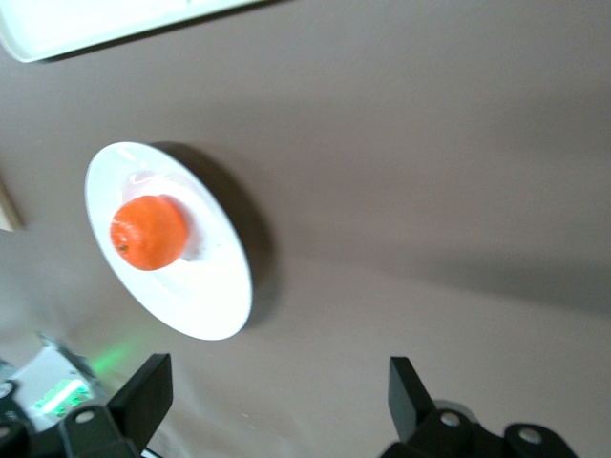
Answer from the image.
the orange near (x=149, y=233) position wrt fingertips: Left 12.9 centimetres, up 3.8 centimetres, forward 17.2 centimetres
remaining fingertip advance to the plate near (x=200, y=295): 22.4 centimetres
left or right from the fingertips to the plate near (x=200, y=295): Left
